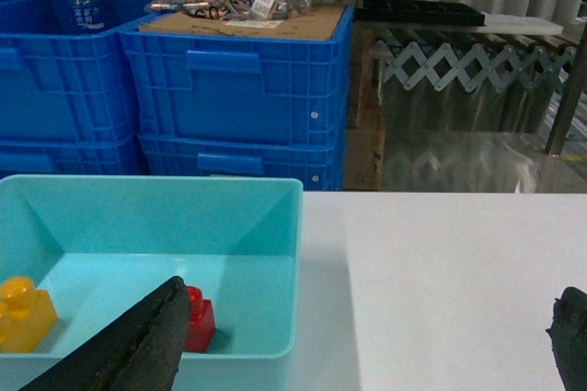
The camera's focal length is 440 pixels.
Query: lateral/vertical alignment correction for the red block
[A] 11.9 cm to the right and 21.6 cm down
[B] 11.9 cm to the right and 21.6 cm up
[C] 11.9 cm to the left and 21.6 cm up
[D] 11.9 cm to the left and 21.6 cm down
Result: [D]
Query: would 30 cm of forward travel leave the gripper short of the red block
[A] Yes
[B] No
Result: [B]
